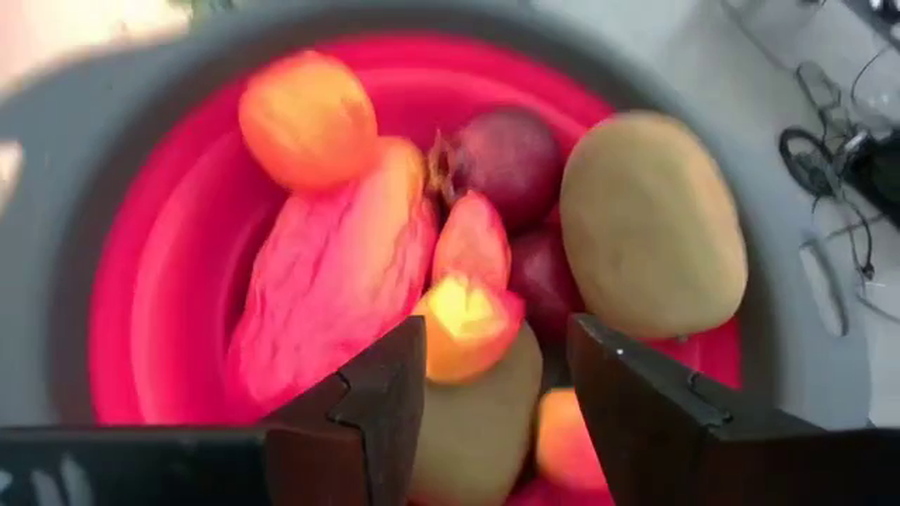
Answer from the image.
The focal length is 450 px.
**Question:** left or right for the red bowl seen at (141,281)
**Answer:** left

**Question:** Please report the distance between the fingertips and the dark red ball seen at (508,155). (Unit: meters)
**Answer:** 0.064 m

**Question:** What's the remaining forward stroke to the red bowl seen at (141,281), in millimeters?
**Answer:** 11 mm

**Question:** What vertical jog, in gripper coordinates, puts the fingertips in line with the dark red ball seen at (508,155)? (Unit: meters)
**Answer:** 0.034 m up

